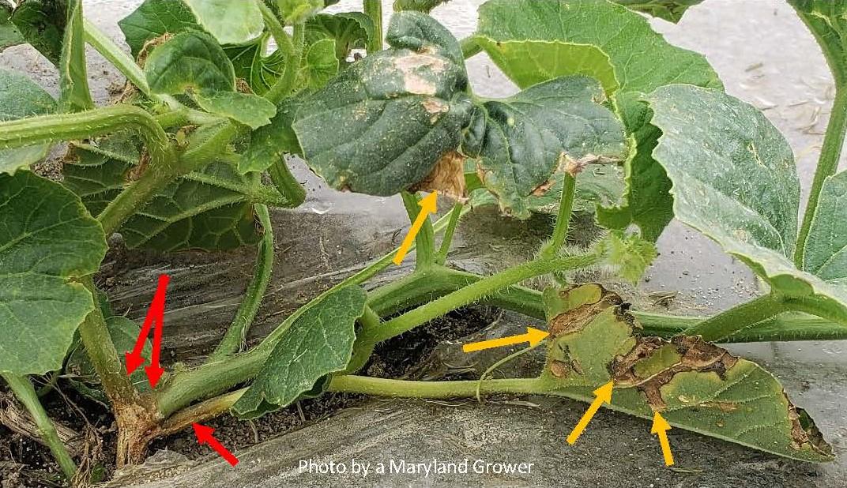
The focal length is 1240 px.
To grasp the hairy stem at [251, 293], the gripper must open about 7 mm.
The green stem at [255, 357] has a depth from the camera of 480 mm.
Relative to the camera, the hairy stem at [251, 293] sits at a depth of 525 mm.
